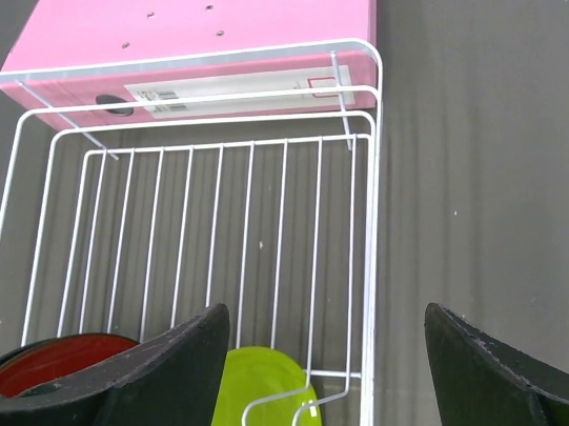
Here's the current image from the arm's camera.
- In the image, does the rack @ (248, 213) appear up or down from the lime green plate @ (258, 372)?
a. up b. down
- a. up
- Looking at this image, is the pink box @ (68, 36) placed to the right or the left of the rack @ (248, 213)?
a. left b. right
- a. left
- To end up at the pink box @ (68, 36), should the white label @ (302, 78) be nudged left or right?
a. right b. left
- b. left
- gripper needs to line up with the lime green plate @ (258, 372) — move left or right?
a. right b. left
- b. left
